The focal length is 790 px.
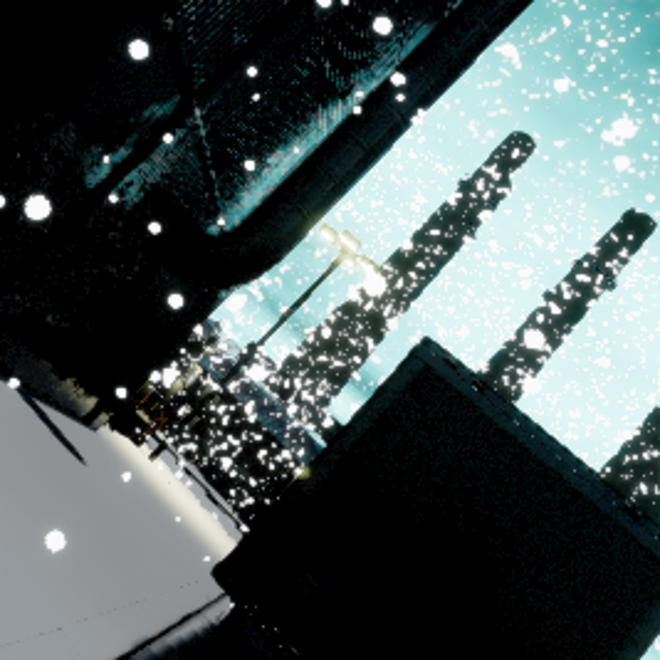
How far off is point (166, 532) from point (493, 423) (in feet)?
31.4

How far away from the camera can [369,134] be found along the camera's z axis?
46.5 ft

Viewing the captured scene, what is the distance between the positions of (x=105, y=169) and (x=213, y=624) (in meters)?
7.40

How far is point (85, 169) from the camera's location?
10.2 metres

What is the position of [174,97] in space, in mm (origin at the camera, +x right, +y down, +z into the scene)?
(-2220, -3324, 10799)

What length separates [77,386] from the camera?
16218 millimetres

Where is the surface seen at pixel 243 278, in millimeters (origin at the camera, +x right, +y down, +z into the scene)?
(-1552, -936, 13756)

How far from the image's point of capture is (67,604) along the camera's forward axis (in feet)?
21.4

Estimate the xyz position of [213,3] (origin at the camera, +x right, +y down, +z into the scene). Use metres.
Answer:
(-1.51, -4.31, 9.84)

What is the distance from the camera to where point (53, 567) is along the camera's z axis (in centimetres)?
691

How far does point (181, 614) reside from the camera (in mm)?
10323

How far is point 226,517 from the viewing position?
44633 millimetres

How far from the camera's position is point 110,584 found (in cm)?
828

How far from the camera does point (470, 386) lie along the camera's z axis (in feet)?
25.3
